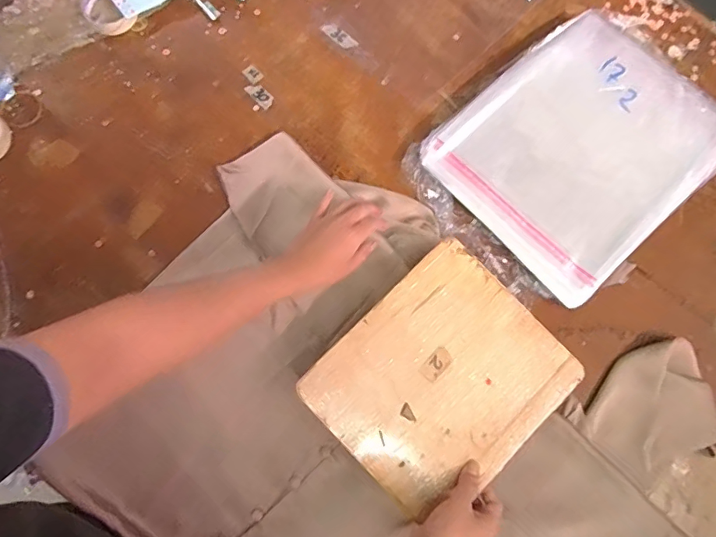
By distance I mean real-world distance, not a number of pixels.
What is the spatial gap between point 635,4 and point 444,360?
70.7 cm

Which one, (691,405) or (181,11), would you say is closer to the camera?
(691,405)

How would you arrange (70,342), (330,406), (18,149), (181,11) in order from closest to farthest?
(70,342) < (330,406) < (18,149) < (181,11)

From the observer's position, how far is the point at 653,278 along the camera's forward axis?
0.732 meters

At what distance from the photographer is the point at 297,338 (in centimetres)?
64.9

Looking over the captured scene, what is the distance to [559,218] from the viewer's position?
70.5 centimetres

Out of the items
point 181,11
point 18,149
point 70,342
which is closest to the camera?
point 70,342

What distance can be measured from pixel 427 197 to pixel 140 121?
1.517 ft

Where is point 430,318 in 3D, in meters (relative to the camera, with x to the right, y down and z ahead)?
(0.092, 0.065, 0.607)

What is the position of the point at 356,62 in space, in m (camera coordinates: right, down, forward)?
(-0.005, -0.340, 0.770)

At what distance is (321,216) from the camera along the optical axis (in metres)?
0.581

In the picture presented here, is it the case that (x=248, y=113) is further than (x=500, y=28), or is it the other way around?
(x=500, y=28)

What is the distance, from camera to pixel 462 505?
54.4 cm

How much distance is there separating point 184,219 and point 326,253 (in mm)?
267

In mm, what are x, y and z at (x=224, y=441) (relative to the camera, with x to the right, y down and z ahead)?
(-179, 231, 605)

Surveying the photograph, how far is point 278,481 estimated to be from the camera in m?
0.597

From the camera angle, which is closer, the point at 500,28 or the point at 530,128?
the point at 530,128

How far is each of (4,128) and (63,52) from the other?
0.526ft

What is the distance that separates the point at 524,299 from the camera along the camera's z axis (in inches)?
26.99

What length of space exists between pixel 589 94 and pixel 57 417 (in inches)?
31.34

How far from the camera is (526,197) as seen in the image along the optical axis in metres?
0.711

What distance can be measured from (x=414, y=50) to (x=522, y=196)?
0.309m

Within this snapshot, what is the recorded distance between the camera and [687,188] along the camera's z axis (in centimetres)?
71.9
